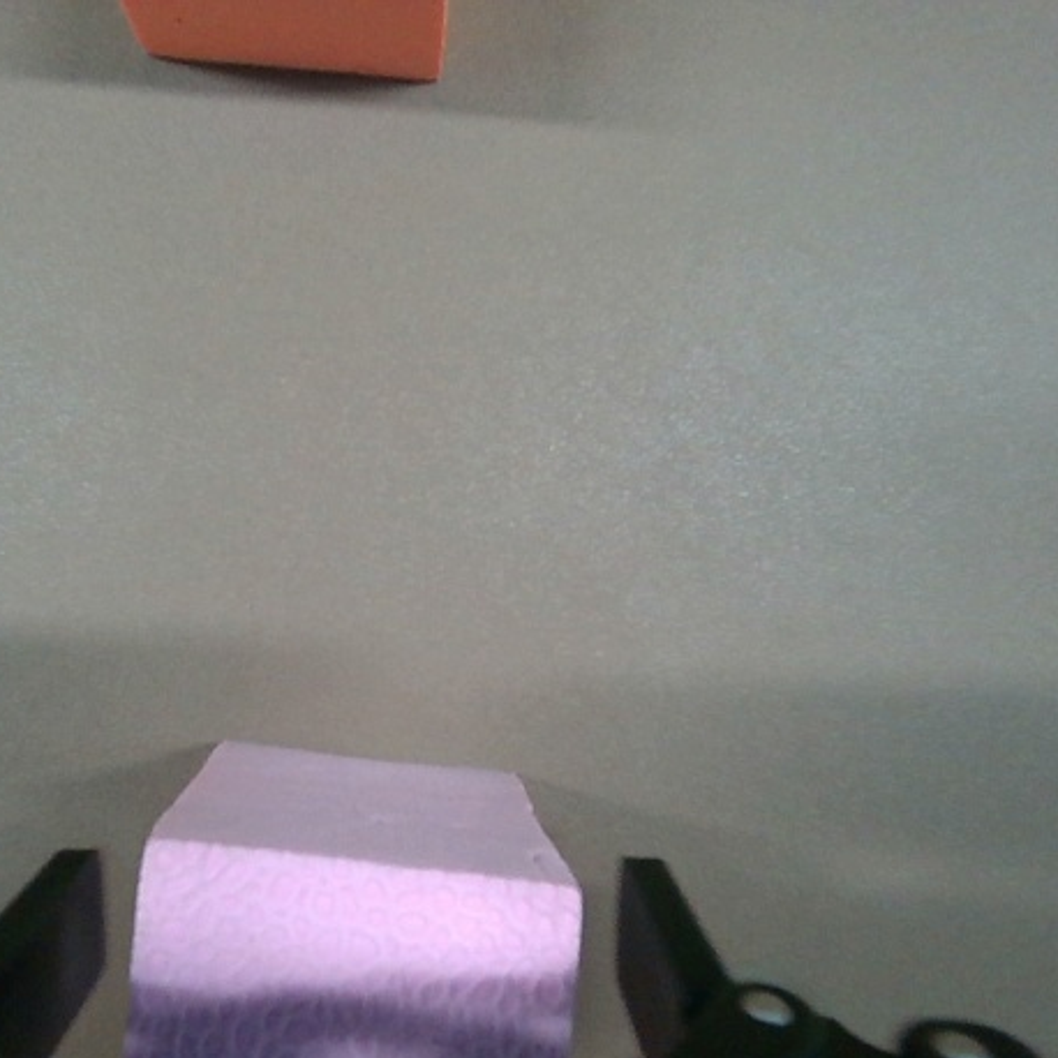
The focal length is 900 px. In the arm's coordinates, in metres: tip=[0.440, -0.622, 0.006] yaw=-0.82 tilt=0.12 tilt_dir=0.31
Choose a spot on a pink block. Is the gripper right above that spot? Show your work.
Pink block: pixel (359, 925)
Spot straight below the gripper: (362, 902)
Gap right in the picture ≈ 0.001 m
Gap up in the picture ≈ 0.016 m, ignoring height (the point only appears below the landing spot because of the viewpoint)
Picture right, in the arm's axes = (cos(yaw), sin(yaw)) = (cos(-0.82), sin(-0.82)) = (0.682, -0.731)
Picture up, in the arm's axes = (-sin(yaw), cos(yaw)) = (0.731, 0.682)
Move = gap right · picture right + gap up · picture up = 0.001 · (0.682, -0.731) + 0.016 · (0.731, 0.682) = (0.012, 0.010) m
Goal = tip + move = (0.440, -0.622) + (0.012, 0.010) = (0.452, -0.612) m
Distance to move = √(0.012² + 0.010²) = 0.016 m
Lined up (within 0.02 m)? 0.016 < 0.02, so yes
